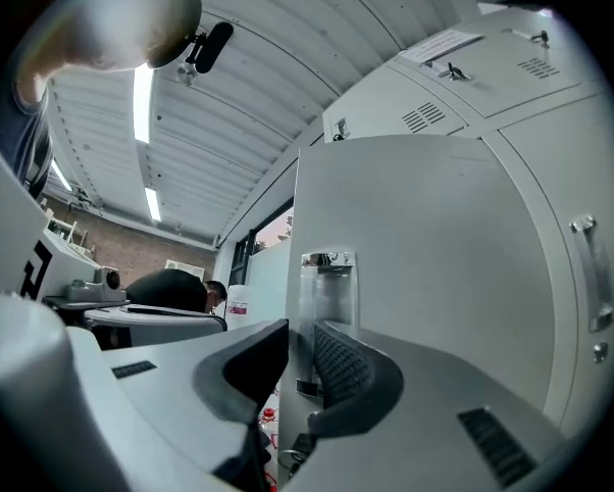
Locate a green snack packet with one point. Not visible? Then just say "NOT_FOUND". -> NOT_FOUND
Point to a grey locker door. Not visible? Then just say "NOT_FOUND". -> 419,247
